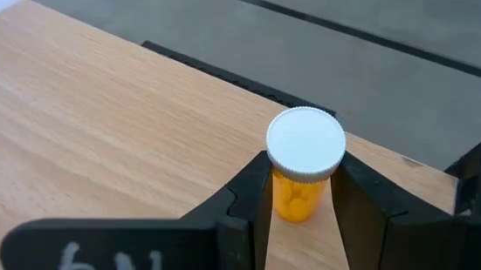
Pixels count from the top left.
In this image, the depth of the white cap is roughly ten centimetres.
To grasp the white cap, the gripper must open about three centimetres.
